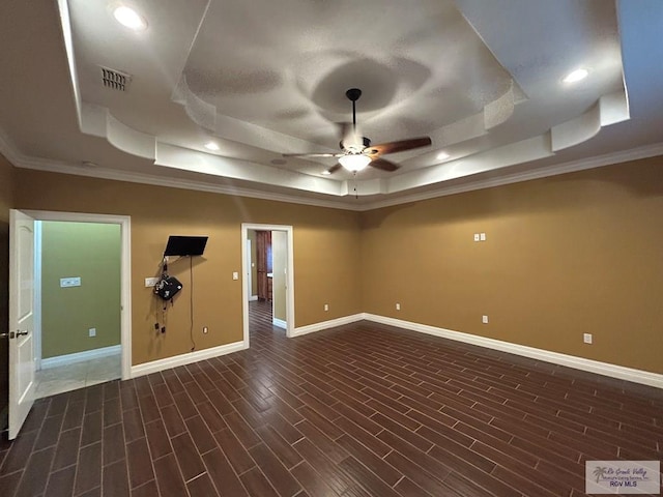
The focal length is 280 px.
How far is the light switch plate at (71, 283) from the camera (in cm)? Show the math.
Endpoints: (60, 283), (81, 281)
Real span ≈ 33.7 cm
Apparent span = sqrt((81 - 60)^2 + (283 - 281)^2) = 21 px
Distance from the camera = focal length * real span / apparent span = 280 * 33.7 / 21 = 449.3 cm
